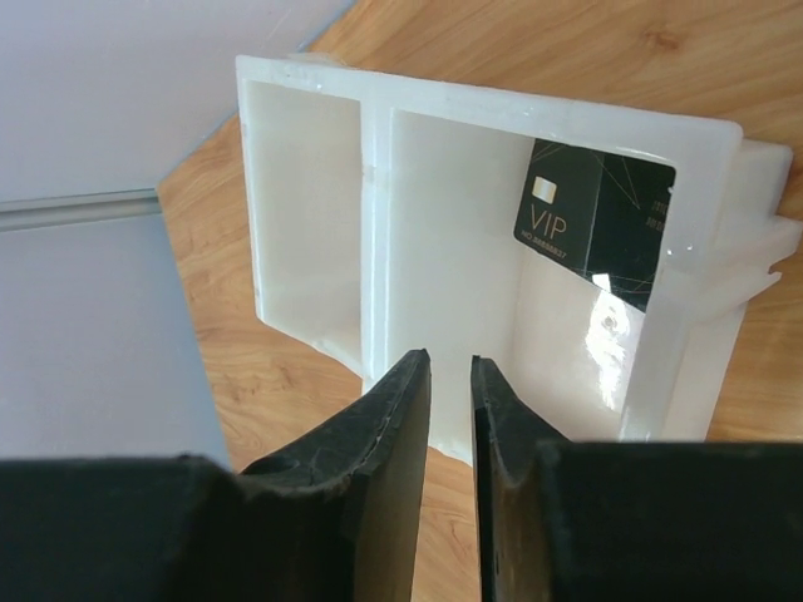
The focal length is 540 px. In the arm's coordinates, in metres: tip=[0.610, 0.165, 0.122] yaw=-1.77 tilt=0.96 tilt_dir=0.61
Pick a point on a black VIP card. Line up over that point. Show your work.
Black VIP card: at (591, 216)
Going straight down, the gripper lands at: (618, 301)
Offset right in the image ≈ -0.015 m
Offset up in the image ≈ 0.032 m
Image right, in the arm's axes = (cos(yaw), sin(yaw)) = (cos(-1.77), sin(-1.77)) = (-0.198, -0.980)
Image up, in the arm's axes = (-sin(yaw), cos(yaw)) = (0.980, -0.198)
Move = offset right × image right + offset up × image up = -0.015 × (-0.198, -0.980) + 0.032 × (0.980, -0.198) = (0.034, 0.008) m
Target = tip + move = (0.610, 0.165) + (0.034, 0.008) = (0.644, 0.173) m
Distance to move = √(0.034² + 0.008²) = 0.035 m
Lined up before moving (within 0.02 m)? 0.035 ≥ 0.02, so no
